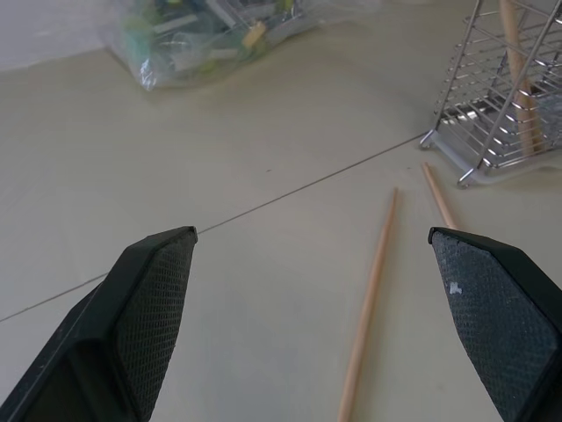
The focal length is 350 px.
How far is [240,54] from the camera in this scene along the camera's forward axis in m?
0.428

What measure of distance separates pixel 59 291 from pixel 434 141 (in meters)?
0.335

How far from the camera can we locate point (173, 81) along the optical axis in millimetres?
387

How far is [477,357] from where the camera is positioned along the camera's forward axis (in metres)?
0.079

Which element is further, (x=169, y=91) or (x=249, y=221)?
(x=169, y=91)

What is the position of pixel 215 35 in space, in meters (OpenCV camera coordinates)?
(-0.078, -0.210, 0.408)

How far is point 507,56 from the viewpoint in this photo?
0.875 feet

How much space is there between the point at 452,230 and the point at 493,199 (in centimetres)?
22.7

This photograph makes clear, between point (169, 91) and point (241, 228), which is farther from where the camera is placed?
point (169, 91)

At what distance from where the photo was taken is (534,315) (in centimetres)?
6.1

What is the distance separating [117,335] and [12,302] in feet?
0.803

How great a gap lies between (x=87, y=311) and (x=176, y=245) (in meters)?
0.029

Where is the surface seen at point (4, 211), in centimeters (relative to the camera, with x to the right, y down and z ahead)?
(-24.0, -0.1, 29.7)

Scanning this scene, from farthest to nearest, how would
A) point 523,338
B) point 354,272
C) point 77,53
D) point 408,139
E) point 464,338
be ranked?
point 77,53
point 408,139
point 354,272
point 464,338
point 523,338

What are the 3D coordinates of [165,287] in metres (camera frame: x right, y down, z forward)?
(-0.026, 0.017, 0.079)

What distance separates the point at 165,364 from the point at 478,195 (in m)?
0.284

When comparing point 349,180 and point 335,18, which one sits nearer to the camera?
point 349,180

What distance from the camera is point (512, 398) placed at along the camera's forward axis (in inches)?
2.60

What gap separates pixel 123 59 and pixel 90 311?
0.412 metres

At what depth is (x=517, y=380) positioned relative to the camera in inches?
2.55

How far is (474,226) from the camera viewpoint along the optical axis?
0.263 m

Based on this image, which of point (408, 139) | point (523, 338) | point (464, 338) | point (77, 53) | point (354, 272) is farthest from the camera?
point (77, 53)

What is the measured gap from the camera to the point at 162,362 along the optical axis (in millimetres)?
77
